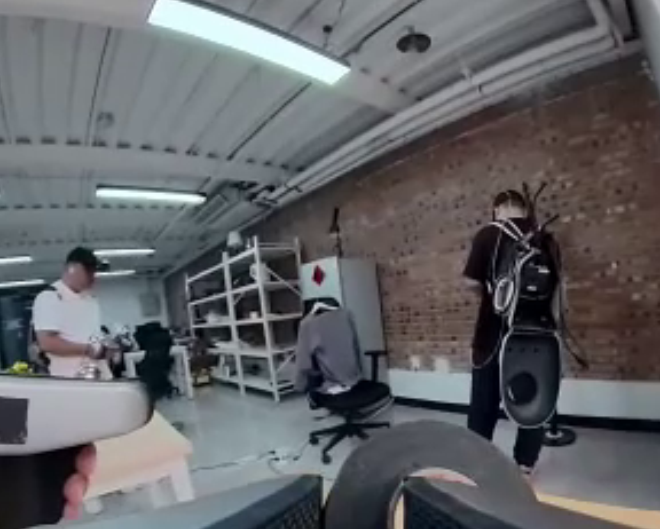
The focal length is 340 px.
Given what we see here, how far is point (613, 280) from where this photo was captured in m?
1.911

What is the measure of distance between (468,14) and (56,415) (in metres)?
2.857

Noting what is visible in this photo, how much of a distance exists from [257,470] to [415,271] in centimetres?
221.0

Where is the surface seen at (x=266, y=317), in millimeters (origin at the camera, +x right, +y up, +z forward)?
(-781, -639, 4210)

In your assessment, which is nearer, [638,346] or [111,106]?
[638,346]

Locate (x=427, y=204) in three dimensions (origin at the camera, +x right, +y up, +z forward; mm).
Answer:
(885, 560, 3109)

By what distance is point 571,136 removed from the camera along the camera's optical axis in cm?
211.2

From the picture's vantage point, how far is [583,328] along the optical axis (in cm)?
205.6

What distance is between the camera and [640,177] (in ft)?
5.791

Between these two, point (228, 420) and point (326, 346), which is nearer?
point (326, 346)

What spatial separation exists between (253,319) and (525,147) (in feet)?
11.722

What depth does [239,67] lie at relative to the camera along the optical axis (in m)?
2.537

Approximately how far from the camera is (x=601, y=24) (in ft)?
5.113

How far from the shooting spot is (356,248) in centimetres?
384.0

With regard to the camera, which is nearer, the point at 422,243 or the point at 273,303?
the point at 422,243

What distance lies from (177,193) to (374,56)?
8.771 feet

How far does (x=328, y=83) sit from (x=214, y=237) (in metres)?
4.362

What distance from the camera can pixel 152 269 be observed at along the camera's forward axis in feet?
20.752

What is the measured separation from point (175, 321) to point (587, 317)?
254.22 inches

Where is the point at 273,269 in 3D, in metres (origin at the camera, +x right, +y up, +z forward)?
(-0.813, -0.059, 5.013)

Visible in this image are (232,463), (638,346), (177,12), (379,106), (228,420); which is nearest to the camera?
(177,12)

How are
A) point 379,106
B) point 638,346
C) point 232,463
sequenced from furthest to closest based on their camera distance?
point 379,106 > point 232,463 > point 638,346

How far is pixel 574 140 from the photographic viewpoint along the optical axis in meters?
2.099
